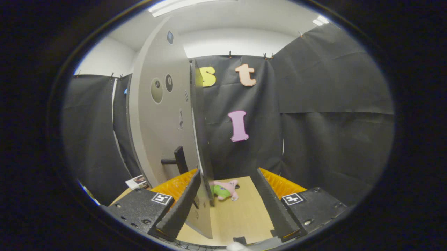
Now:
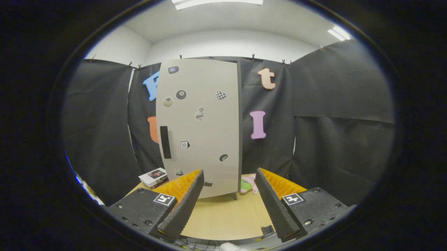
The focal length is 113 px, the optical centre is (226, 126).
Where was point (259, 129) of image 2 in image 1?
[240, 131]
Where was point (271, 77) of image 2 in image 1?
[250, 73]
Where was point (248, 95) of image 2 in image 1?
[226, 95]
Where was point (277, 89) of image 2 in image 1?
[258, 85]
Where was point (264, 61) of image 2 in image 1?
[242, 57]
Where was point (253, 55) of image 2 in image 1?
[229, 52]
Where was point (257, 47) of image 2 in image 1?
[234, 44]
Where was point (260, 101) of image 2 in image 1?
[239, 101]
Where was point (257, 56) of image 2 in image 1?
[234, 52]
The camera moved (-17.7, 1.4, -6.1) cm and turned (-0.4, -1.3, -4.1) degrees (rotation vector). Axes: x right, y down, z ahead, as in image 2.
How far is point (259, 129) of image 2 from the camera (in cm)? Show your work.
Same point in image 1: (240, 131)
Lens distortion: small
Corrected for the turn = (240, 131) rotated by (0.4, 1.3, 4.1) degrees = (242, 131)
Disparity in x = 242 - 259 = -17 px
Pixels from centre = 242 - 226 = 16 px
Depth = (focal length * move right - pixels from centre * move ahead) / disparity = (113 * (-17.7) - 16 * (-6.1)) / (-17) = (-2000.1 - (-97.6)) / (-17) = -1902.5 / (-17) = 111.9 cm
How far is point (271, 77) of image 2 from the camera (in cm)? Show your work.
Same point in image 1: (250, 73)
Lens distortion: too large to triangulate
Estimated depth ~ 103.8 cm
